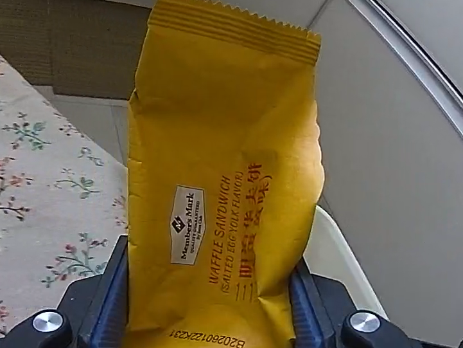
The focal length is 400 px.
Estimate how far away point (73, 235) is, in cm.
27.4
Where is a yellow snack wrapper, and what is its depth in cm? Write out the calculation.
Location: (223, 193)
Opposite edges: (127, 200), (315, 211)
Size in the image = √((315 − 127)² + (211 − 200)²) = 188 px
Real size ≈ 4.7 cm
Distance from the camera = focal length × real size / size in the image = 400 × 4.7 / 188 = 10.0 cm
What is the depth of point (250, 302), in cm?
9.6
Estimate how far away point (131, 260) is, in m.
0.095
